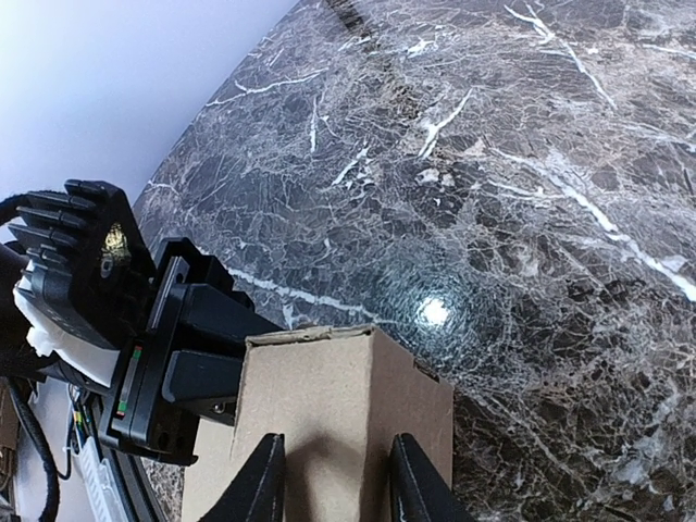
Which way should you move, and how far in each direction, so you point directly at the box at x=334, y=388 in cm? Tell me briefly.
Adjust 0.1 cm to the left and 1.3 cm up.
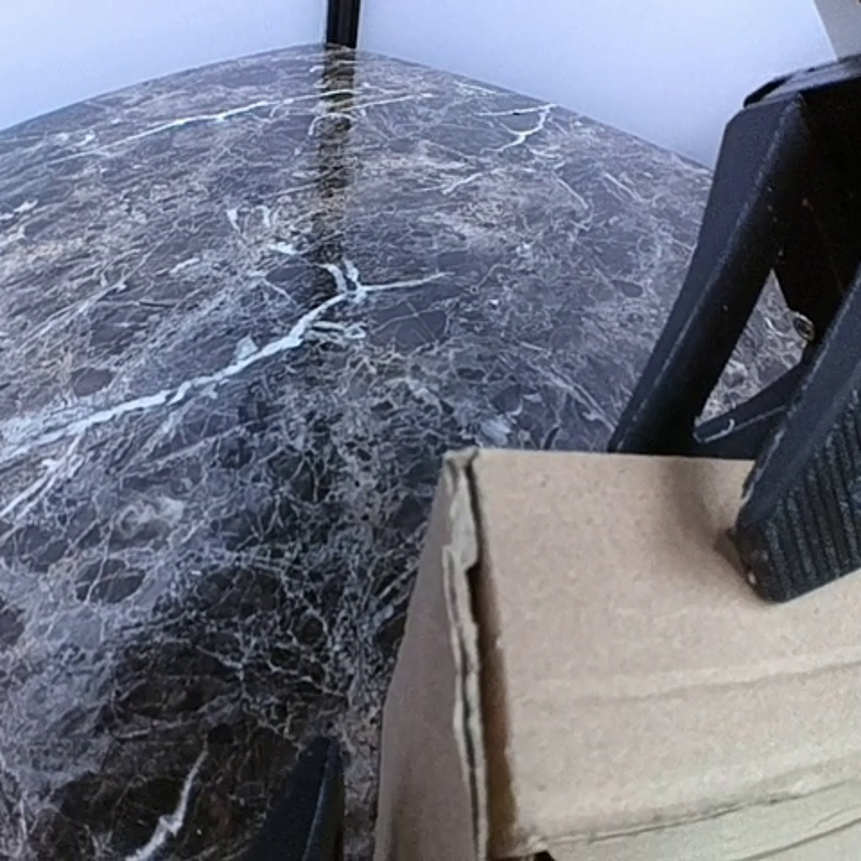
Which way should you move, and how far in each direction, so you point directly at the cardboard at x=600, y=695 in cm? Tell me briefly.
Adjust 1.9 cm to the right and 4.1 cm up.
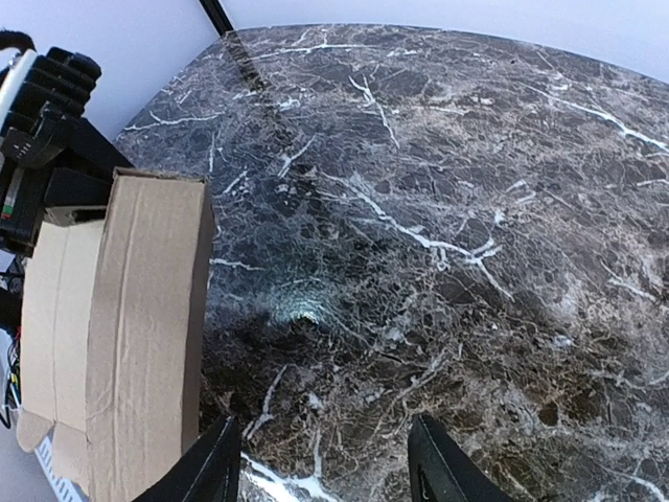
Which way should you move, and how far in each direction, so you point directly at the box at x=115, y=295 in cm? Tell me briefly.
Adjust 9.8 cm to the left and 0.6 cm up.
